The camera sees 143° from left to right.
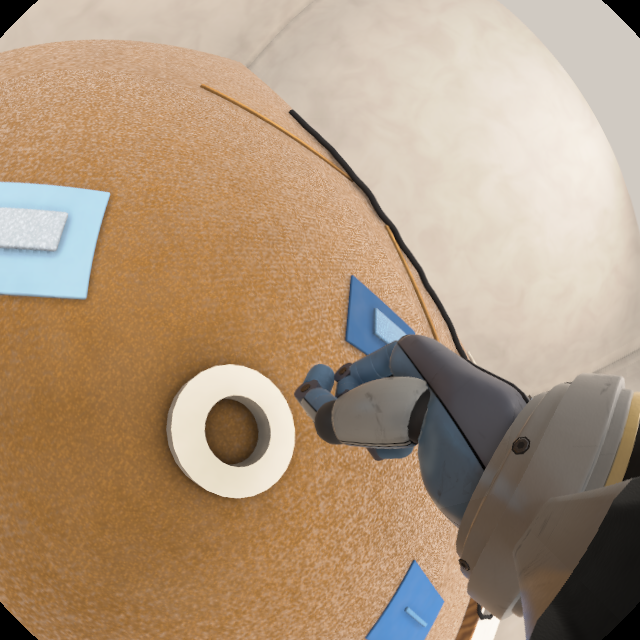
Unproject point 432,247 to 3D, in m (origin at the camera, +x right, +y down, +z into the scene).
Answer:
(1.103, -0.711, 2.289)

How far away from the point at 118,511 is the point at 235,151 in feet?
1.296

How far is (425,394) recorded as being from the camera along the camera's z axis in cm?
7.5

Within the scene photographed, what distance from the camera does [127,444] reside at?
10.9 cm

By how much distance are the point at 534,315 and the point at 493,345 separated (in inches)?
23.62

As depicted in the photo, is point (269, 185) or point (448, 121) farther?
point (448, 121)

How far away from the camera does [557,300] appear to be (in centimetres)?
184.8

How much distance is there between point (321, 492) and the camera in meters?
0.187

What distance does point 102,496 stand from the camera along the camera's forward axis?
8.3cm

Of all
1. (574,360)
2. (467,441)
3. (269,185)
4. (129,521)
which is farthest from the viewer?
(574,360)

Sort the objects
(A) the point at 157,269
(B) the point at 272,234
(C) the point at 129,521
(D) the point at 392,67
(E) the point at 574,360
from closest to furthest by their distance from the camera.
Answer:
(C) the point at 129,521 → (A) the point at 157,269 → (B) the point at 272,234 → (D) the point at 392,67 → (E) the point at 574,360

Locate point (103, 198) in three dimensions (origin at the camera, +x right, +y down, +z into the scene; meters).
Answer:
(-0.175, -0.098, 0.139)

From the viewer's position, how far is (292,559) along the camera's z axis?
0.457ft

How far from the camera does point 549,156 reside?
1275 mm

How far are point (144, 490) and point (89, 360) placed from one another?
0.085m

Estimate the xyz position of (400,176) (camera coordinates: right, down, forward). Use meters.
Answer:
(0.754, -1.344, 2.070)

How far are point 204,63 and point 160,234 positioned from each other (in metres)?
0.569

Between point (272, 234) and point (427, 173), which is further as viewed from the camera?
point (427, 173)

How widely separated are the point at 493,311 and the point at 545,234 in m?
0.990

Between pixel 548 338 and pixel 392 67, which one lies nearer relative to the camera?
pixel 392 67

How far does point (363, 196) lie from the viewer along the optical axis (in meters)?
0.551

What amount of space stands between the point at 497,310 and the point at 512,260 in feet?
1.855

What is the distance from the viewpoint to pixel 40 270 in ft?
0.306
